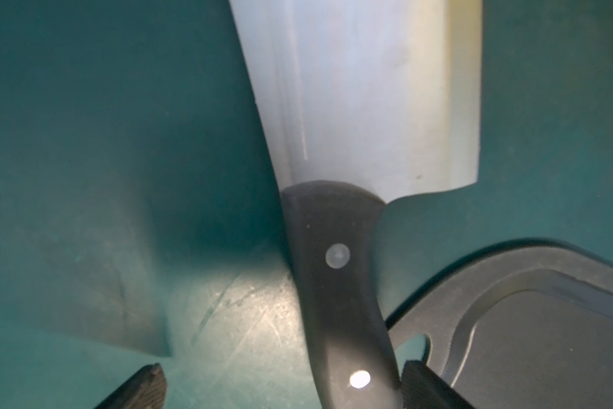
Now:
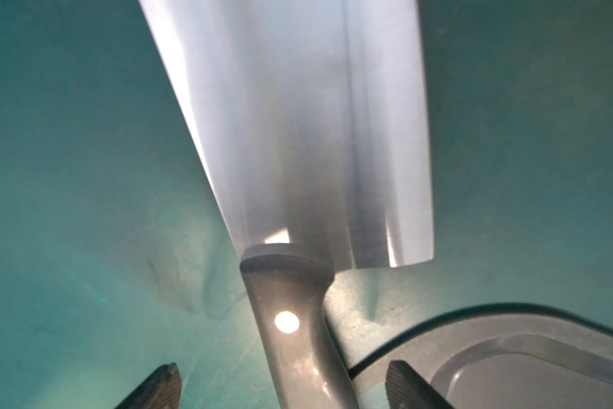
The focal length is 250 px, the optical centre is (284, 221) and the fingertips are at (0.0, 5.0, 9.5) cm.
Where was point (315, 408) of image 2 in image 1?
[359, 365]
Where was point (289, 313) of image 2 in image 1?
[340, 244]
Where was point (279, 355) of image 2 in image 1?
[324, 298]
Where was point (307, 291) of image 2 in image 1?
[362, 216]
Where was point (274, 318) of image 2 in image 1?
[323, 251]
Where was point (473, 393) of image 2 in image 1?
[490, 341]
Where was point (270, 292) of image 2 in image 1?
[322, 219]
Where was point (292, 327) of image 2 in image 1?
[342, 261]
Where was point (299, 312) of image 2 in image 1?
[351, 243]
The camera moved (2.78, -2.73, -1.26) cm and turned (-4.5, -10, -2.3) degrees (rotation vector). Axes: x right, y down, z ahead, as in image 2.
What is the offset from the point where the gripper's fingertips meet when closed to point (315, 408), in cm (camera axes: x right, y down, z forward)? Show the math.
Same point in image 1: (359, 365)
Lens distortion: small
With the camera's turn undone = (359, 365) rotated by (4.5, 10, 2.3) degrees = (399, 352)
Disparity in x = 399 − 315 = 84 px
Pixels from centre = 399 − 284 = 115 px
Depth = (focal length × move right − pixels from centre × move ahead) / disparity = (250 × 2.78 − 115 × (-1.26)) / 84 = (695 − (-144.9)) / 84 = 839.9 / 84 = 10.0 cm
Right of the camera ≈ 1.3 cm
Down from the camera ≈ 7.0 cm
Offset = (right, down, depth) − fingertips = (1.3, 7.0, 10.0) − (0.0, 5.0, 9.5) = (1.3, 2.0, 0.5) cm
Is that point where the fingertips would close? no
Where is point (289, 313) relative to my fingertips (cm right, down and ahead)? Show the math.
Same point in image 1: (340, 244)
Lens distortion: small
With the camera's turn undone = (340, 244) rotated by (4.5, 10, 2.3) degrees = (387, 228)
Disparity in x = 387 − 289 = 98 px
Pixels from centre = 387 − 284 = 103 px
Depth = (focal length × move right − pixels from centre × move ahead) / disparity = (250 × 2.78 − 103 × (-1.26)) / 98 = (695 − (-129.78)) / 98 = 824.78 / 98 = 8.4 cm
Right of the camera ≈ 0.2 cm
Down from the camera ≈ 2.9 cm
Offset = (right, down, depth) − fingertips = (0.2, 2.9, 8.4) − (0.0, 5.0, 9.5) = (0.2, -2.1, -1.1) cm
Is that point where the fingertips would close? no
